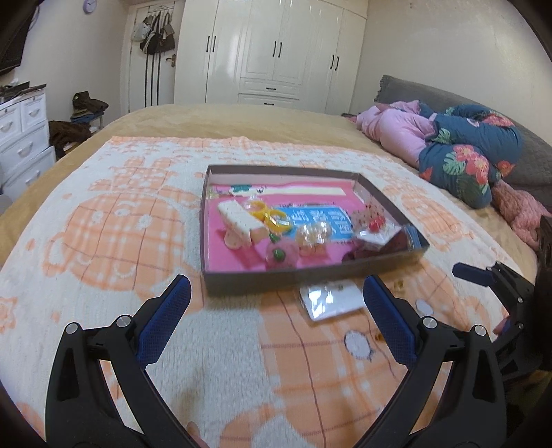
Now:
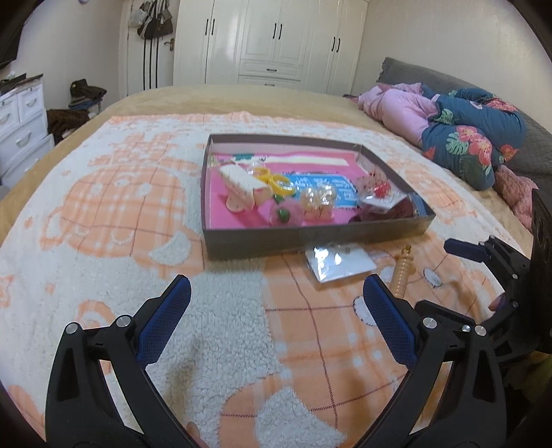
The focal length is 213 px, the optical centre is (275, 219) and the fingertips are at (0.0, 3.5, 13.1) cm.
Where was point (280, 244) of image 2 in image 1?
[275, 282]
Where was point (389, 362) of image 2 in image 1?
[376, 390]
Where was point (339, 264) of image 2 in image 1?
[331, 302]
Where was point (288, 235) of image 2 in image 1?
[283, 276]
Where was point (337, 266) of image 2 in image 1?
[330, 304]
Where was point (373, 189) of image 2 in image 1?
[367, 224]
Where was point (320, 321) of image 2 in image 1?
[312, 356]
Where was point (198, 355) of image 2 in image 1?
[199, 386]
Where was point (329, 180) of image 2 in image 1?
[326, 212]
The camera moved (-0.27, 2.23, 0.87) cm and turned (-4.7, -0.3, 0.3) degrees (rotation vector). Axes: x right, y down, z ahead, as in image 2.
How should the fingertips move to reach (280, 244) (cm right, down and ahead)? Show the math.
Same point in image 1: (275, 282)
Lens distortion: too large to triangulate
Depth: about 18.9 cm
Right of the camera = (x - centre x) * depth / focal length = (280 - 275) * 18.9 / 213 = 0.4 cm
Down from the camera = (y - centre y) * depth / focal length = (244 - 219) * 18.9 / 213 = 2.2 cm
Offset = (right, down, depth) - fingertips = (0.4, 2.2, 18.9) - (0.0, 3.5, 13.1) = (0.4, -1.3, 5.8) cm
Between the fingers? no
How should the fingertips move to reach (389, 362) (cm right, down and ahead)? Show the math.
Same point in image 1: (376, 390)
Lens distortion: too large to triangulate
Depth: about 12.0 cm
Right of the camera: about 8.9 cm
Down from the camera: about 11.1 cm
Offset = (right, down, depth) - fingertips = (8.9, 11.1, 12.0) - (0.0, 3.5, 13.1) = (8.9, 7.6, -1.1) cm
Between the fingers? no
